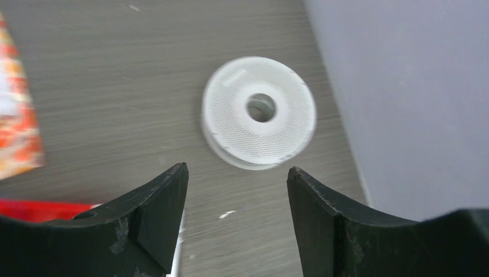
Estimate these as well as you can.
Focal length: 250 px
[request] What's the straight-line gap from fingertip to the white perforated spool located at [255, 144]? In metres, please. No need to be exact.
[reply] Roughly 0.26 m.
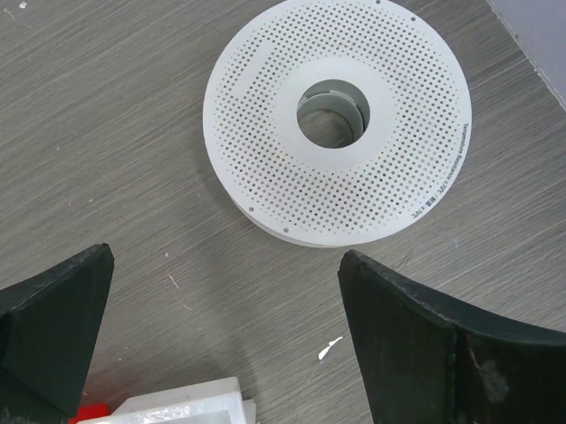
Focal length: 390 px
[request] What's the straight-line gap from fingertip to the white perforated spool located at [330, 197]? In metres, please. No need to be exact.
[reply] Roughly 0.16 m.
